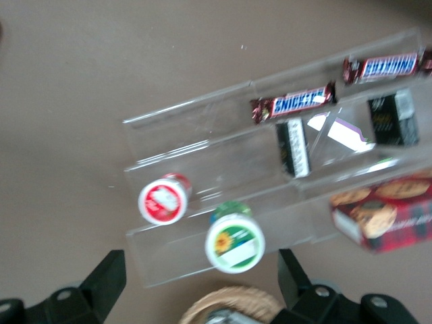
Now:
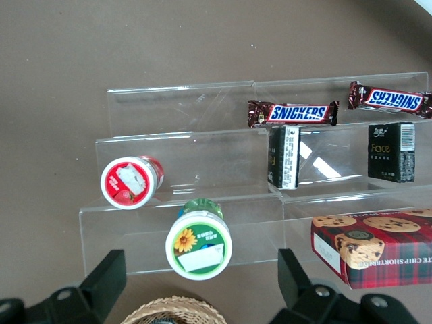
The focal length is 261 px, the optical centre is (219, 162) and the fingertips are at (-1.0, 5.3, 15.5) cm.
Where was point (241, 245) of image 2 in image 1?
[272, 233]
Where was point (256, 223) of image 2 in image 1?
[282, 210]
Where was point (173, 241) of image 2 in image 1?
[212, 245]
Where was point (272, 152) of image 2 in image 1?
[280, 146]
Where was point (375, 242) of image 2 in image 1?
[387, 210]
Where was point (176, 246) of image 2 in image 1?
[216, 248]
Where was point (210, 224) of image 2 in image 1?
[241, 224]
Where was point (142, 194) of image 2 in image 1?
[177, 209]
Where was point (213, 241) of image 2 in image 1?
[246, 237]
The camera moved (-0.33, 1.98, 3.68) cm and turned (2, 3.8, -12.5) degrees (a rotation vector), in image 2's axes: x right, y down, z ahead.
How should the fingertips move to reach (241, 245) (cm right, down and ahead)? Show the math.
Same point in image 1: (272, 233)
Lens distortion: small
With the camera's turn undone = (272, 233) rotated by (-2, -3.8, 12.5) degrees = (237, 250)
Shift in y = 250 - 245 = 5 px, too small to triangulate
Depth ≈ 30.4 cm
Right of the camera = (x - centre x) · depth / focal length = (241 - 219) · 30.4 / 261 = 2.6 cm
Down from the camera = (y - centre y) · depth / focal length = (245 - 162) · 30.4 / 261 = 9.7 cm
From the fingertips = (right, down, depth) - fingertips = (2.6, 9.7, 30.4) - (-1.0, 5.3, 15.5) = (3.6, 4.4, 14.9) cm
Between the fingers? no
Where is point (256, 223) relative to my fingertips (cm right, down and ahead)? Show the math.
Same point in image 1: (282, 210)
Lens distortion: small
With the camera's turn undone = (282, 210) rotated by (-2, -3.8, 12.5) degrees = (252, 229)
Shift in y = 229 - 223 = 6 px, too small to triangulate
Depth ≈ 30.4 cm
Right of the camera = (x - centre x) · depth / focal length = (256 - 219) · 30.4 / 261 = 4.3 cm
Down from the camera = (y - centre y) · depth / focal length = (223 - 162) · 30.4 / 261 = 7.1 cm
From the fingertips = (right, down, depth) - fingertips = (4.3, 7.1, 30.4) - (-1.0, 5.3, 15.5) = (5.3, 1.8, 14.9) cm
Between the fingers? no
